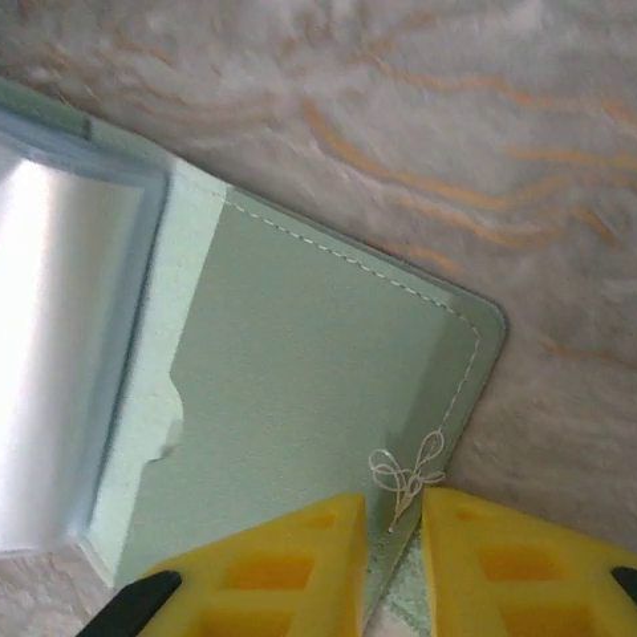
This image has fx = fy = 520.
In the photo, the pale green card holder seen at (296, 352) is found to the left of the gripper.
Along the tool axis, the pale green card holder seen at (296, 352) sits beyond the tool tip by 2 centimetres.
